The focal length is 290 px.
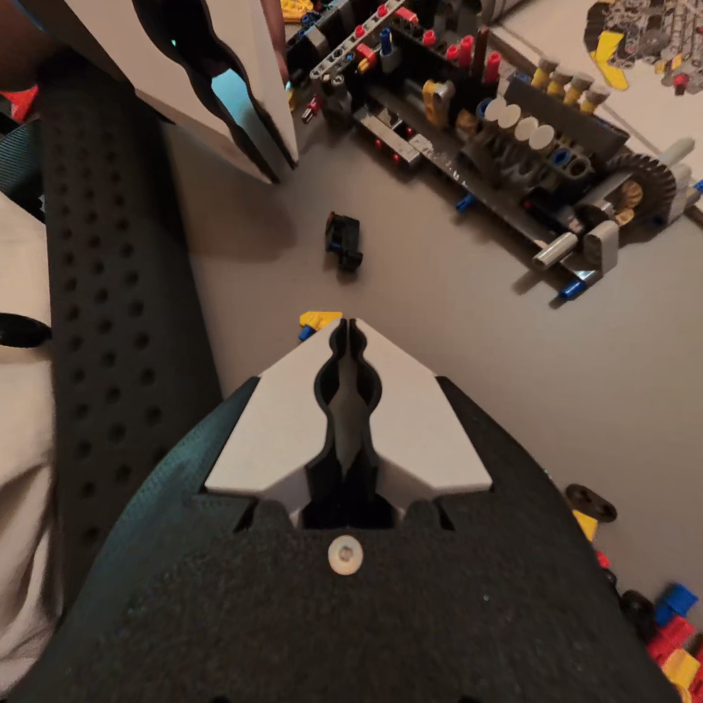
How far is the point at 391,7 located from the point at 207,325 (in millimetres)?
208

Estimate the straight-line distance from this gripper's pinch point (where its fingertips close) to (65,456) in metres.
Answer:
0.171

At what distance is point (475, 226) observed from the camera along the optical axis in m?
0.151

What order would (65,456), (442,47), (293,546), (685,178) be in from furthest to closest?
(65,456) > (442,47) > (685,178) > (293,546)

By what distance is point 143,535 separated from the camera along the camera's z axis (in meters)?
0.056

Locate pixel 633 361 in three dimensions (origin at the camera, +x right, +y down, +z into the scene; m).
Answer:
(0.115, 0.004, 0.120)

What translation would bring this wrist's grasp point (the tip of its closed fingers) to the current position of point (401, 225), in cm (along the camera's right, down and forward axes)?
(2.8, -5.4, 1.0)

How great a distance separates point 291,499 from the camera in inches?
2.69

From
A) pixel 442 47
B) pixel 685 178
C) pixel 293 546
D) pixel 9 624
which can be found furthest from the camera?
pixel 9 624

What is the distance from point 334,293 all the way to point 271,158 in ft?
0.371

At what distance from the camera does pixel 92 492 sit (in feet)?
0.492

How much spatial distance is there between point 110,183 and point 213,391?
0.554 ft

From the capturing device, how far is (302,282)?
17.0 centimetres

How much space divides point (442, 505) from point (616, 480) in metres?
0.100

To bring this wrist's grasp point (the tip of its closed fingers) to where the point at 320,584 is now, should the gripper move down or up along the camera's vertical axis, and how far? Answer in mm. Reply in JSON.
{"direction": "down", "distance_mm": 52}

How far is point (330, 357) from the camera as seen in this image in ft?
0.341

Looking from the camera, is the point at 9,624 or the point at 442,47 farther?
the point at 9,624

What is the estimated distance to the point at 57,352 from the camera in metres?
0.180

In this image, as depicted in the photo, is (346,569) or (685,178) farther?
(685,178)

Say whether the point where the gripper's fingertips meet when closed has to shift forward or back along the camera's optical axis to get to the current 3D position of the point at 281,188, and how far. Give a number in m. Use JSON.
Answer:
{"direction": "forward", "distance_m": 0.038}

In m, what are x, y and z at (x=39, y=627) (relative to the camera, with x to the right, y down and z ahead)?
(-0.206, 0.182, 0.194)

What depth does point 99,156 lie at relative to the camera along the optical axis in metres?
0.213

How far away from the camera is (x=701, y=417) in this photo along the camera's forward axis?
0.111 metres

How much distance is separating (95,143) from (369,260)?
0.755 ft

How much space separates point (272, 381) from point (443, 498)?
0.058 meters

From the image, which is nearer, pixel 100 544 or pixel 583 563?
pixel 583 563

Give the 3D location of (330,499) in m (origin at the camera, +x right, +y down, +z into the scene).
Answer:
(-0.010, 0.070, 0.139)
